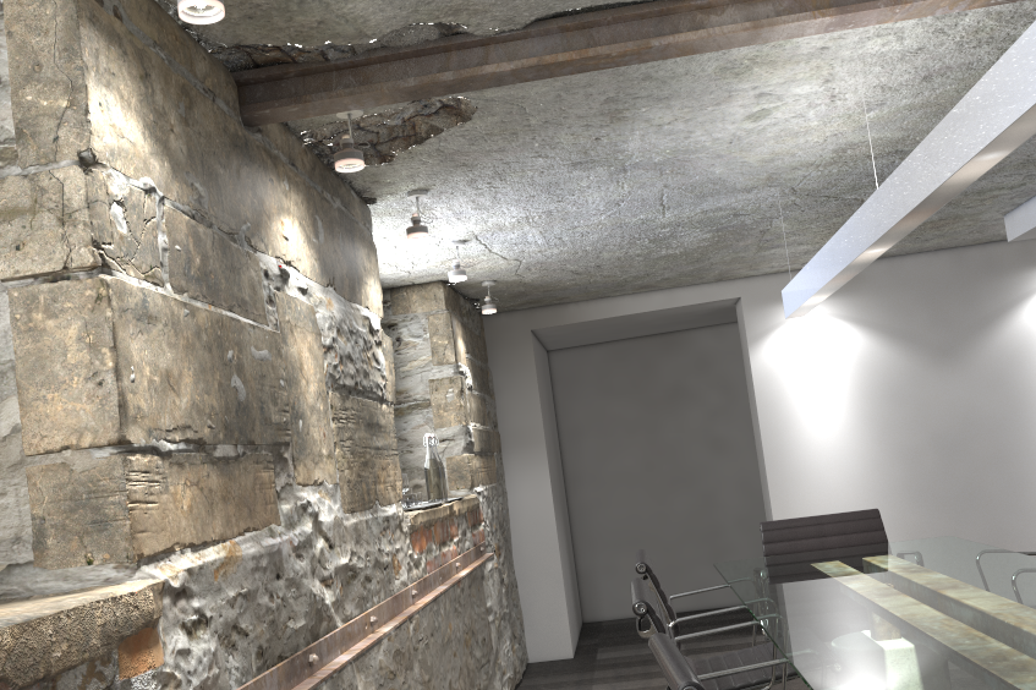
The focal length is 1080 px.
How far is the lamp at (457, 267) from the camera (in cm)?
454.6
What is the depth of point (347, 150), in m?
2.741
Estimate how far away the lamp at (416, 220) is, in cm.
368.1
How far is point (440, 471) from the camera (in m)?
4.752
